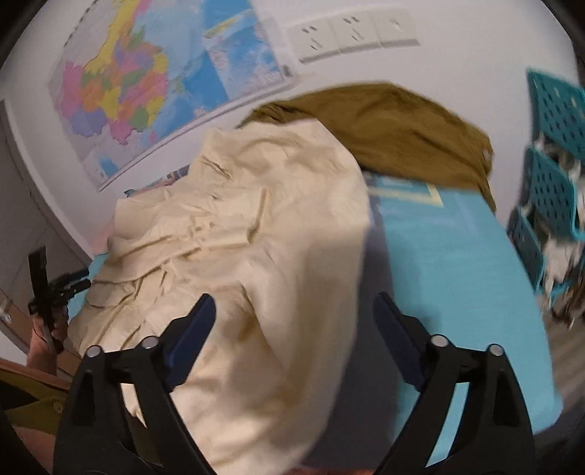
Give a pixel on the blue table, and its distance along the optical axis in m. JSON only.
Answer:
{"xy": [456, 277], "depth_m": 0.153}

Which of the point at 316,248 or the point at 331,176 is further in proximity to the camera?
the point at 331,176

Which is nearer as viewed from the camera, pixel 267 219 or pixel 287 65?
pixel 267 219

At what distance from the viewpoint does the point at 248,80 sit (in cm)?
39.1

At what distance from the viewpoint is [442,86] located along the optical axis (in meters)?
0.317

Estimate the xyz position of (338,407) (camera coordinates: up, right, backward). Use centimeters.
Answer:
(-12.2, 3.2, -12.3)

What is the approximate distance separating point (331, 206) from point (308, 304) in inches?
3.79

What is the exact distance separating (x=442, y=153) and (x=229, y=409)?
361mm

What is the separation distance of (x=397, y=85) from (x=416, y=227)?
1.114 feet

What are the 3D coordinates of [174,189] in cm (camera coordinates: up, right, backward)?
(10.7, -27.1, -46.1)

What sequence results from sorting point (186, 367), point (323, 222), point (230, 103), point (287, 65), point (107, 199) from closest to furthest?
point (186, 367) < point (323, 222) < point (287, 65) < point (230, 103) < point (107, 199)

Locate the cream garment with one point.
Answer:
(234,255)

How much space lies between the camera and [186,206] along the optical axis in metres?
0.322

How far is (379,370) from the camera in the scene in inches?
5.20

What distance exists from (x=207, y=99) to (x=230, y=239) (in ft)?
1.283

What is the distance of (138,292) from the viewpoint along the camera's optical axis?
269 millimetres

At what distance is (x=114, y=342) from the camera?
0.196 m

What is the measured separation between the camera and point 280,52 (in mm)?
341

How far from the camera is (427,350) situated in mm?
63
